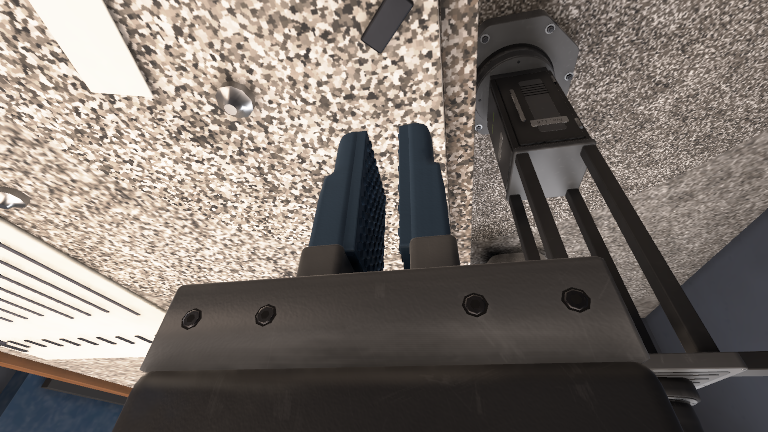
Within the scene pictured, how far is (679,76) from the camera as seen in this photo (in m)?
1.032

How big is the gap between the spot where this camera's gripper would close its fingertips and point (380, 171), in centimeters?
20.4

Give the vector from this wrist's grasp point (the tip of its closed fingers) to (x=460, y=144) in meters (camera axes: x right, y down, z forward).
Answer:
(0.079, -0.057, 0.216)

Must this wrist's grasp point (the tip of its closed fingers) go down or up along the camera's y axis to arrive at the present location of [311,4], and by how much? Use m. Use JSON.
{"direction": "up", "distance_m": 0.122}

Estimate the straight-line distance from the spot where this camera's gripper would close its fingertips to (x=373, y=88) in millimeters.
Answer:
156

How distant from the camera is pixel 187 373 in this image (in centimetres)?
6.3

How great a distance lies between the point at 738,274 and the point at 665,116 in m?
1.204

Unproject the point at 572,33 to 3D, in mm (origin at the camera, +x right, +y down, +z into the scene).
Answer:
(552, -534, 943)

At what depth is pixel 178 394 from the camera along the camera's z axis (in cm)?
6.0

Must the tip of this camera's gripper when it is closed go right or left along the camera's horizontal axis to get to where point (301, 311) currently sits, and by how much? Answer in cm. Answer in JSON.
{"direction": "left", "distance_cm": 2.0}

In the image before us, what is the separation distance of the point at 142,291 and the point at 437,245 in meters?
0.680

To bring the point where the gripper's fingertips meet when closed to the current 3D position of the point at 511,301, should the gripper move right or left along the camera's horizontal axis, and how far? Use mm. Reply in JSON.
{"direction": "right", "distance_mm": 21}

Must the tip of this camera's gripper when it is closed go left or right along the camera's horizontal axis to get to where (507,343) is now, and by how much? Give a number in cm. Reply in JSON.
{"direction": "right", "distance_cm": 1.8}

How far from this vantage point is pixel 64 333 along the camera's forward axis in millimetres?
748

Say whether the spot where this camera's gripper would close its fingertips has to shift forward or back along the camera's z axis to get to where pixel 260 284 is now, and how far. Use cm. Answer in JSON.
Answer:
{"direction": "back", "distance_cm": 5.6}

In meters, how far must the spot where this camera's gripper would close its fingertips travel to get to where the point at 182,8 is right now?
0.207

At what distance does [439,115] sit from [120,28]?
0.809 ft

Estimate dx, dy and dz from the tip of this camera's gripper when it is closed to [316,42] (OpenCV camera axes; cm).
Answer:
(-5.2, -10.6, 10.5)

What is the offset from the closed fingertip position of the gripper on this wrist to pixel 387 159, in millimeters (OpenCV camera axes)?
(0, -36, 189)

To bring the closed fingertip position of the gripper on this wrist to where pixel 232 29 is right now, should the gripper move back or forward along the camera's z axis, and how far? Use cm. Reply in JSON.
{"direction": "forward", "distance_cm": 10.0}
